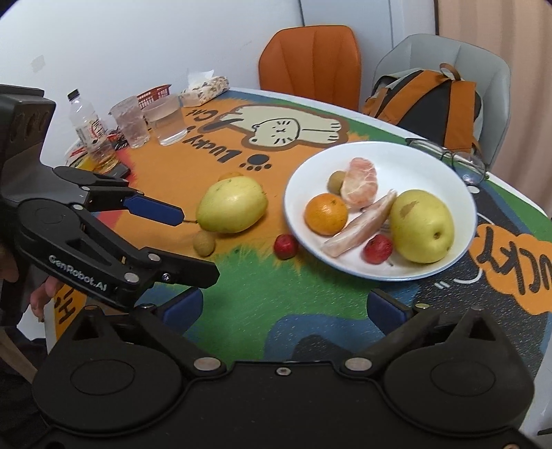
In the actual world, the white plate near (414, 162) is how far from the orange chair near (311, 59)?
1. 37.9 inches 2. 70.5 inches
1. 37.9 inches
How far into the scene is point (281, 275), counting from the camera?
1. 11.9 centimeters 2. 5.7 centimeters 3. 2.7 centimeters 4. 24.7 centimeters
4. 24.7 centimeters
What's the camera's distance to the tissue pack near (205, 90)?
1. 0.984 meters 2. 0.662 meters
2. 0.662 meters
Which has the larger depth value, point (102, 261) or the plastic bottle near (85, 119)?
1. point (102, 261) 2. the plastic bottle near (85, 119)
2. the plastic bottle near (85, 119)
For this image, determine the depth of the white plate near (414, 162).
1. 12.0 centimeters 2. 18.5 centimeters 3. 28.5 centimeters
3. 28.5 centimeters
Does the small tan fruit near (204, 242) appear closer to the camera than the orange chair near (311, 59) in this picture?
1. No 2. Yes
2. Yes
